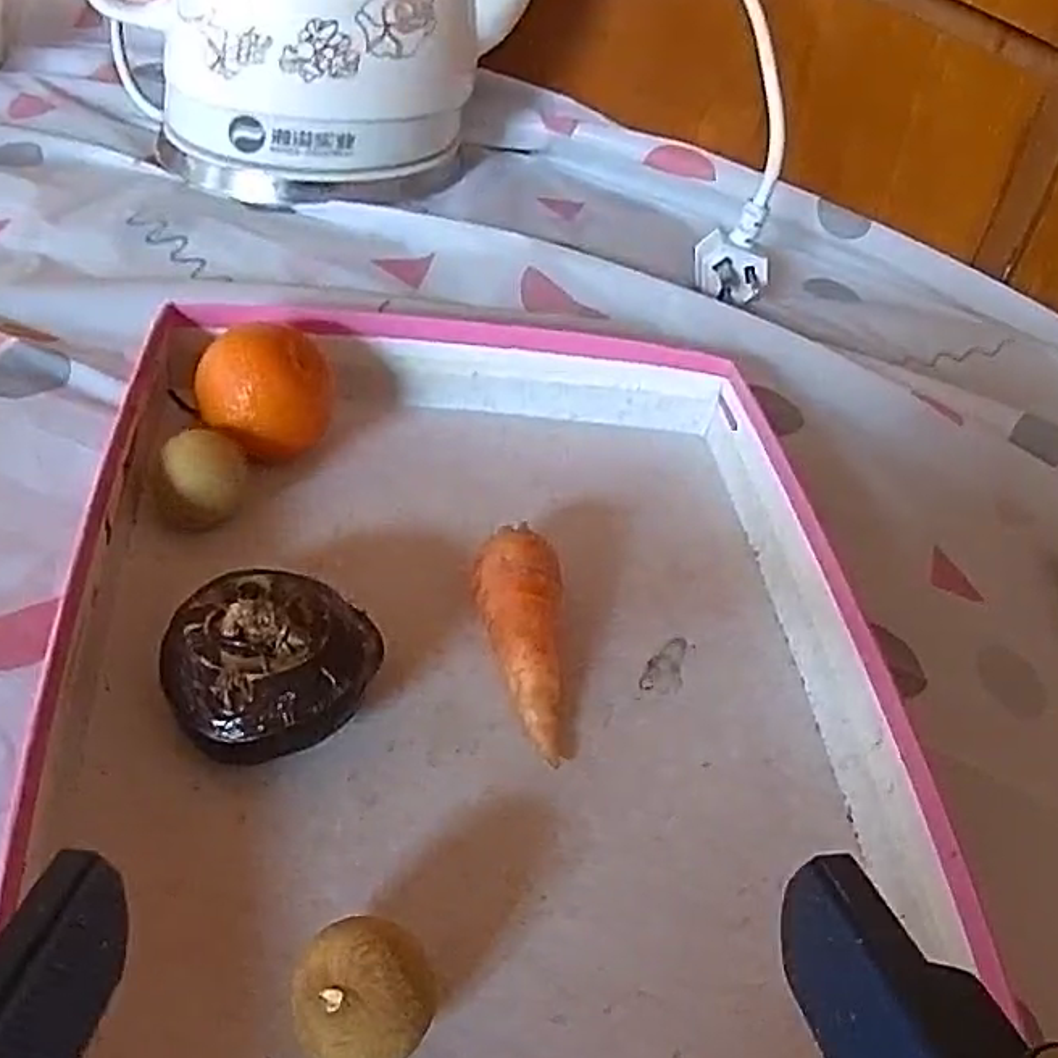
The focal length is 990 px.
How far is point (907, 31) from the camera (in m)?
0.402
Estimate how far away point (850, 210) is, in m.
0.474
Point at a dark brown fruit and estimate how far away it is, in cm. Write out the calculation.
Location: (271, 662)
Edges: (187, 738), (336, 590)
Span in the image = √((336 - 187)² + (738 - 590)²) = 210 px
Actual span ≈ 4.5 cm
Distance = focal length × actual span / span in the image = 990 × 4.5 / 210 = 21.2 cm
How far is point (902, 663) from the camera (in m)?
0.272
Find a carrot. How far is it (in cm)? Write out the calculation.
Location: (523, 628)
Edges: (516, 524), (525, 734)
Span in the image = √((525 - 516)² + (734 - 524)²) = 210 px
Actual span ≈ 5.2 cm
Distance = focal length × actual span / span in the image = 990 × 5.2 / 210 = 24.5 cm
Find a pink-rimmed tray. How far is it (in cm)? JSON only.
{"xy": [71, 628], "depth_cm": 20.0}
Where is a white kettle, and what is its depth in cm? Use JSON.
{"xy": [323, 2], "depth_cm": 35.2}
